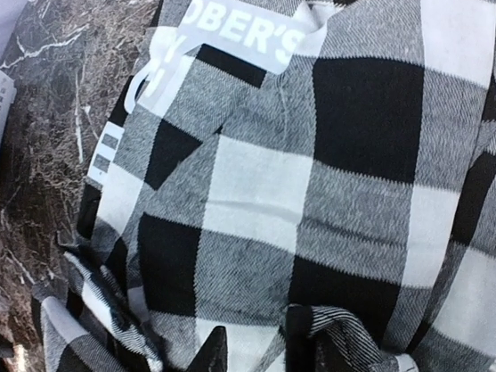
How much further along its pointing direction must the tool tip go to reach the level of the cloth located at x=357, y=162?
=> 32 millimeters.
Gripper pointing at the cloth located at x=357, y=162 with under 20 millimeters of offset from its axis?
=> nope
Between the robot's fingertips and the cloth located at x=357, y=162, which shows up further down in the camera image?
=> The robot's fingertips.
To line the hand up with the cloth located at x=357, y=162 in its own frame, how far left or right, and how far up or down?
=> Right 30 millimeters and up 50 millimeters.
